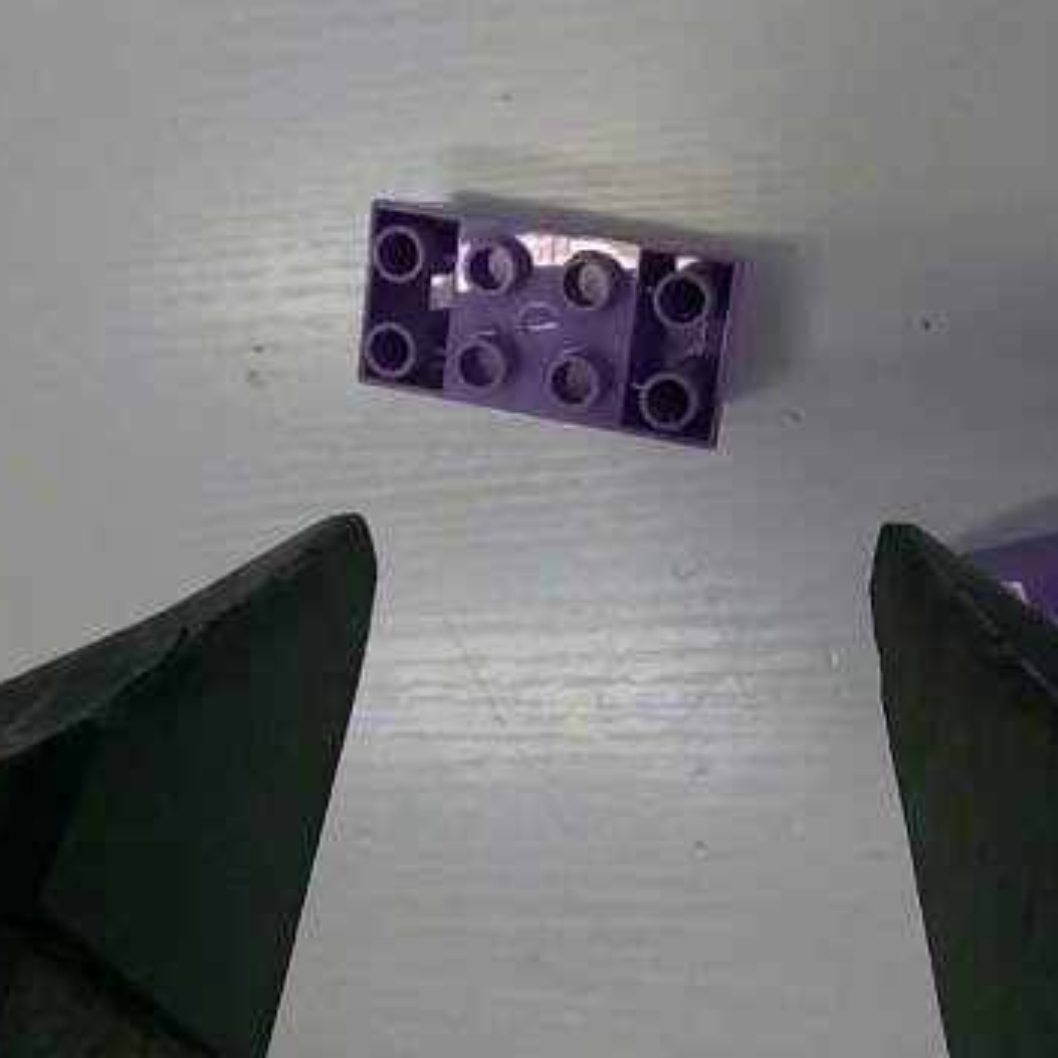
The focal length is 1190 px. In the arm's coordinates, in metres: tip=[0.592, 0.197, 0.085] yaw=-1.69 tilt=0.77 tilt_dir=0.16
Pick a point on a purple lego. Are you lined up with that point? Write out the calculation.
Purple lego: at (525, 318)
Going straight down, the gripper lands at: (721, 460)
Error right in the image ~ -0.026 m
Error up in the image ~ 0.026 m
Image right, in the arm's axes = (cos(yaw), sin(yaw)) = (cos(-1.69), sin(-1.69)) = (-0.119, -0.993)
Image up, in the arm's axes = (-sin(yaw), cos(yaw)) = (0.993, -0.119)
Move = error right * image right + error up * image up = -0.026 * (-0.119, -0.993) + 0.026 * (0.993, -0.119) = (0.029, 0.023) m
Target = tip + move = (0.592, 0.197) + (0.029, 0.023) = (0.621, 0.220) m
Distance to move = sqrt(0.029**2 + 0.023**2) = 0.037 m
Lined up (within 0.02 m)? 0.037 >= 0.02, so no
